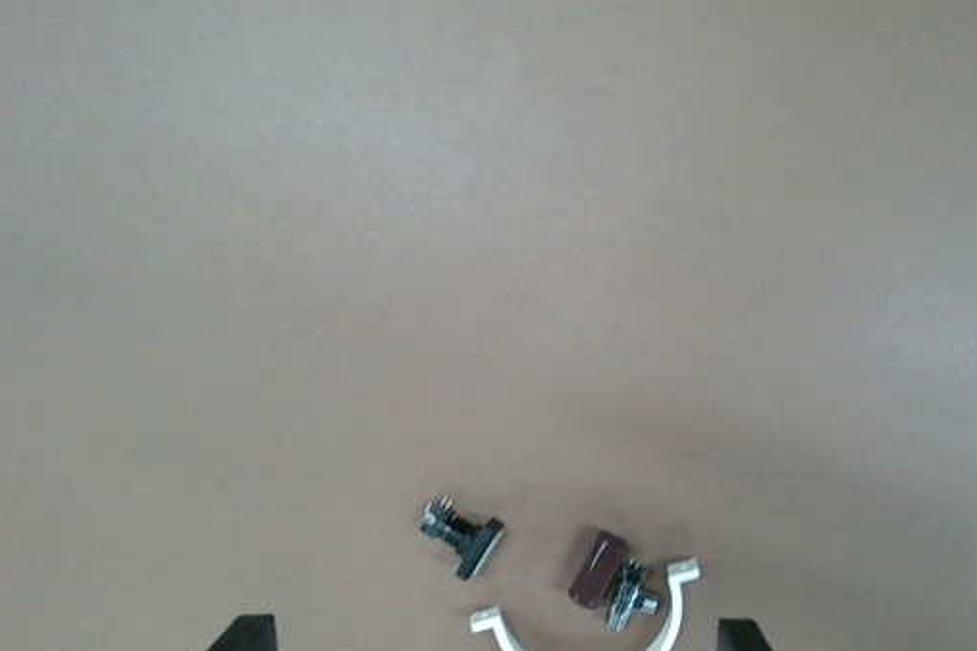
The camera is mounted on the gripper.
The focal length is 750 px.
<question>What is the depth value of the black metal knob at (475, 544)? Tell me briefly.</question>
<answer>That's 625 millimeters.</answer>
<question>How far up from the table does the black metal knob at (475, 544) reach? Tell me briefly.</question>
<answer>It's 24 millimeters tall.</answer>
